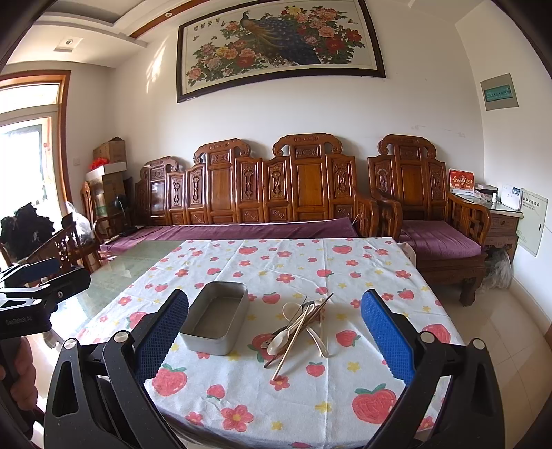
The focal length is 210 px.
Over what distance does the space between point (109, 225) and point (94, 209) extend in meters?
0.252

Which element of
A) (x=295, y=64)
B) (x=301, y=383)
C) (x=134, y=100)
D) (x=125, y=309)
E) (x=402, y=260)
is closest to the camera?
(x=301, y=383)

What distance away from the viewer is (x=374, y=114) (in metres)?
1.317

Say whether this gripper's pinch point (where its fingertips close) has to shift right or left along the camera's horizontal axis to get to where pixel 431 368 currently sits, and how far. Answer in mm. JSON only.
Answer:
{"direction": "right", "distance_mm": 52}

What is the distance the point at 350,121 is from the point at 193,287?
1515mm

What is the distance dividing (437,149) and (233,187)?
1741mm

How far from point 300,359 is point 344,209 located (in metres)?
1.282

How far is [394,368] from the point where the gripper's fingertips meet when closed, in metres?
0.083

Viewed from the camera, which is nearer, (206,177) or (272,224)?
(272,224)

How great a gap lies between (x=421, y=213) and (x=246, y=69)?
5.930ft

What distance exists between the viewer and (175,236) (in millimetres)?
1463

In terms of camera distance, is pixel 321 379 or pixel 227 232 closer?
pixel 321 379

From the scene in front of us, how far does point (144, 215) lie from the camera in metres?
1.876

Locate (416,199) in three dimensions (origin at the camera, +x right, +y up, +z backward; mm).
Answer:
(1072, 252, -1341)

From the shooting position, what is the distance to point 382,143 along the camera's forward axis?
134.9 centimetres

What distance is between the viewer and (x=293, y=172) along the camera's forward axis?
153.2 cm

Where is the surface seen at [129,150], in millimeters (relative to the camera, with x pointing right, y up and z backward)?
(-1599, 915, -1816)

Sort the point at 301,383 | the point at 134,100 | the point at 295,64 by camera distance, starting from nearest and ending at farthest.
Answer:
1. the point at 301,383
2. the point at 295,64
3. the point at 134,100

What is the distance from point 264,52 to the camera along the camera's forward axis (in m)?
1.274

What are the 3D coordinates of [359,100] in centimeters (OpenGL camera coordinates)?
(65.0, 101.6, -130.5)

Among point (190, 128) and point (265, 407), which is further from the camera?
point (190, 128)

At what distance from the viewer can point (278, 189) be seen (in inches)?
61.94

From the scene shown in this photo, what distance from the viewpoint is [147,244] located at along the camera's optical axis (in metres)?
1.056

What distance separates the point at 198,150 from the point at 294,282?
4.963 ft

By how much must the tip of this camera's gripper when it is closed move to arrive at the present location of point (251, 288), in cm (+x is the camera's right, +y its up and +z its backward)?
(-7.0, -12.9, -49.1)

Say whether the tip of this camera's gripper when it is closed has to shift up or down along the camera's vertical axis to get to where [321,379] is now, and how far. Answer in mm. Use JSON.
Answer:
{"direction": "down", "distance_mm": 229}

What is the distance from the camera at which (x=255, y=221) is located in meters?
1.638
